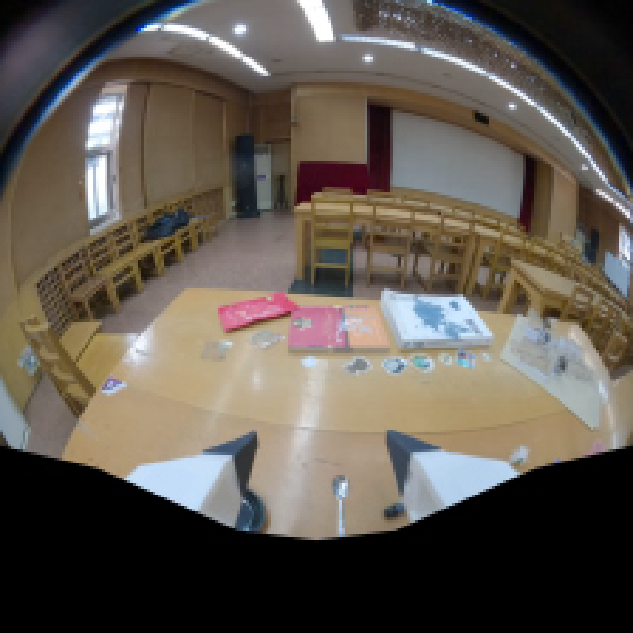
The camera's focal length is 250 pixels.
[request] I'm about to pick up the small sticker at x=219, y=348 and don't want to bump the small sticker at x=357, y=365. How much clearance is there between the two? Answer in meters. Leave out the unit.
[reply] 0.268
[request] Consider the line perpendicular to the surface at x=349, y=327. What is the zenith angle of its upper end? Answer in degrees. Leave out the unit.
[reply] 2
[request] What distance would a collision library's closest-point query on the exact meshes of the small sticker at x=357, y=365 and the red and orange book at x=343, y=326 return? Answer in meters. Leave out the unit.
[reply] 0.025
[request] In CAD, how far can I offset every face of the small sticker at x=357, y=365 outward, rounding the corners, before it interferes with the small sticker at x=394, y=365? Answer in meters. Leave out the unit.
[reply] 0.025
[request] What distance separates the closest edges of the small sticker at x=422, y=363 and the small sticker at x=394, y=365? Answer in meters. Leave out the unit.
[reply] 0.012
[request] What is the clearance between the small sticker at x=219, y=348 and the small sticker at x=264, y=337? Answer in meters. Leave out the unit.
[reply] 0.048
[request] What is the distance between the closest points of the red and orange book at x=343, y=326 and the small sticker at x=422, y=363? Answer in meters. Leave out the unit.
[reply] 0.055
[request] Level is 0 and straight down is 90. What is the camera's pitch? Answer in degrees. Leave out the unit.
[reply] 34
